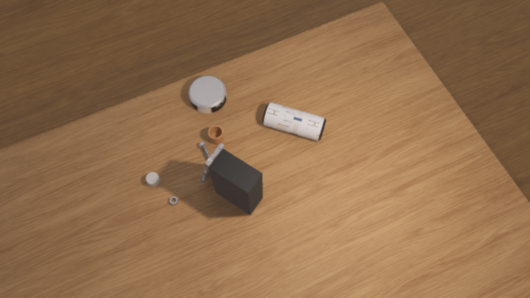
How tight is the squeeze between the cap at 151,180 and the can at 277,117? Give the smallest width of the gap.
0.252 m.
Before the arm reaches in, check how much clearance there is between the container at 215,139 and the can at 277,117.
0.089 m.
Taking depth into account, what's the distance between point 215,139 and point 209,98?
0.101 m.
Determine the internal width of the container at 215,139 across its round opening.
0.028 m.
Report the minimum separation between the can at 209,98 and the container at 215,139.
0.048 m.
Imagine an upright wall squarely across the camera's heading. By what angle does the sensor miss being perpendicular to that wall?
24 deg.
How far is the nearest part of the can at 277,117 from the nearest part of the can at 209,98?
0.099 m.
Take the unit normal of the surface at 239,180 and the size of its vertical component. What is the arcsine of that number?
90 deg.
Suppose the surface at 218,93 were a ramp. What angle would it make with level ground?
1 deg.
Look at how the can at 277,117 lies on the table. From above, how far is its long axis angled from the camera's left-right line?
18 deg.
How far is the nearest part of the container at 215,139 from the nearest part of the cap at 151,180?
0.136 m.
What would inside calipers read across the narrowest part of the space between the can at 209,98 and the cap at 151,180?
0.175 m.
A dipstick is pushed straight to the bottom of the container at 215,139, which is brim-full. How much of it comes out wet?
0.027 m.
